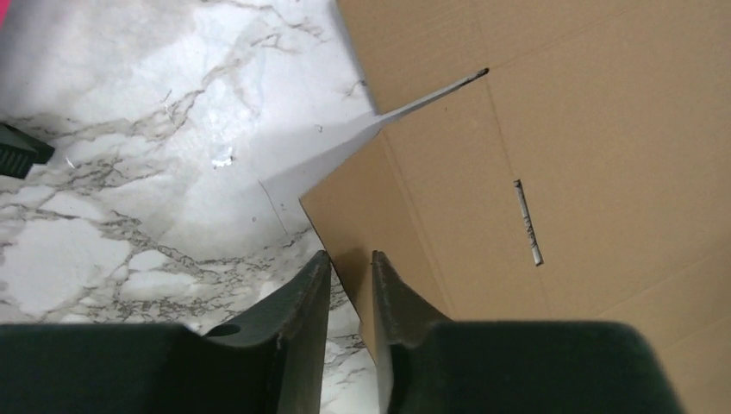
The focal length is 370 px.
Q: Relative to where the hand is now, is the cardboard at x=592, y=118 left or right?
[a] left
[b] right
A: b
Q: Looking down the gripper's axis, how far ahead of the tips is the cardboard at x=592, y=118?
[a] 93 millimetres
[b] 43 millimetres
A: a
